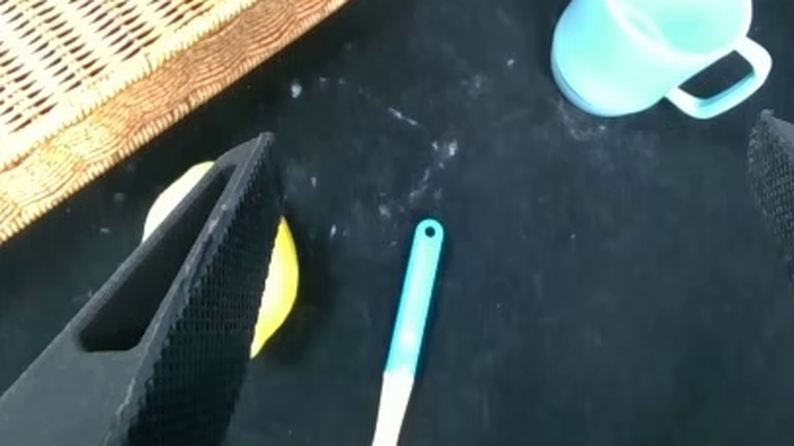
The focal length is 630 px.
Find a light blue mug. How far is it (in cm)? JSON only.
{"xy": [617, 53], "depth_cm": 31.0}
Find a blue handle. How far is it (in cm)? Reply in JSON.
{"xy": [426, 248], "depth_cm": 31.8}
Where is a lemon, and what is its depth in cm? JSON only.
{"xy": [287, 293], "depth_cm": 27.7}
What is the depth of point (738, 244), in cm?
37.5
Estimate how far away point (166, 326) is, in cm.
7.8
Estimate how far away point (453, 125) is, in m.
0.358
